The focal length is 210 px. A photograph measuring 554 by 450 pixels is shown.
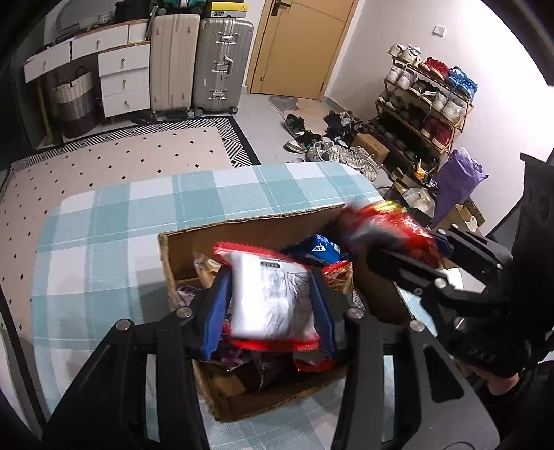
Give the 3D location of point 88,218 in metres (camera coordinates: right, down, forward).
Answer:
(-0.308, 0.002, 0.261)

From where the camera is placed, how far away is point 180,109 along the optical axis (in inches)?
51.57

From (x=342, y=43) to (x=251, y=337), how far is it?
8.384 ft

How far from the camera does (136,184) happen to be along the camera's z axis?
330 mm

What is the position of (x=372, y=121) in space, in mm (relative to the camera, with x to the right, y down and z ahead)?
(847, -811, 1515)

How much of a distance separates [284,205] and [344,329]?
0.319 meters

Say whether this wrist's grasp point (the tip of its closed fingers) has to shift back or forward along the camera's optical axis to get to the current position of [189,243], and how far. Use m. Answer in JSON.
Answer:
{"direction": "forward", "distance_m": 0.063}

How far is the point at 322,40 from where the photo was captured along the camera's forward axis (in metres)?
1.554

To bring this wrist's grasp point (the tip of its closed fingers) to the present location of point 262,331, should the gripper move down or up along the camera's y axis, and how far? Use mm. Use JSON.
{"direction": "down", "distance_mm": 23}

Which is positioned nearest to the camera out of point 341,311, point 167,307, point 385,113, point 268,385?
point 341,311

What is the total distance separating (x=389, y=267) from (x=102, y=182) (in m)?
1.262

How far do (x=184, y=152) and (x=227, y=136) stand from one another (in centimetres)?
32.0

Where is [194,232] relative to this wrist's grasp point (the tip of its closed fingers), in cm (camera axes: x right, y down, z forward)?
(-7.1, -2.2, 5.7)

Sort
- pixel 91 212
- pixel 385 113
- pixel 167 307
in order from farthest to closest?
pixel 385 113, pixel 91 212, pixel 167 307

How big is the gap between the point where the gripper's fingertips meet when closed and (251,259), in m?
0.021

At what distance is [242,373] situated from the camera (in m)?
0.195

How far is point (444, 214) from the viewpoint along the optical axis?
1.086 m

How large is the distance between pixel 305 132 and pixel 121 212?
4.308ft

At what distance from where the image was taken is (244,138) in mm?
1353

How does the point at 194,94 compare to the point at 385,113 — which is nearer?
the point at 194,94

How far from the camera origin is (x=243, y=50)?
1109mm

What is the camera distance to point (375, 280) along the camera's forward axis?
23.7 cm

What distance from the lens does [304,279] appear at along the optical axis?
0.397ft

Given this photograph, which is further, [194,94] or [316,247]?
[194,94]

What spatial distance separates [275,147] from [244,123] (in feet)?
1.168

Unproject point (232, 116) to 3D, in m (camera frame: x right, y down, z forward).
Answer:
(-0.303, -0.782, 1.496)

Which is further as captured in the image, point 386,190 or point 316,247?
point 386,190
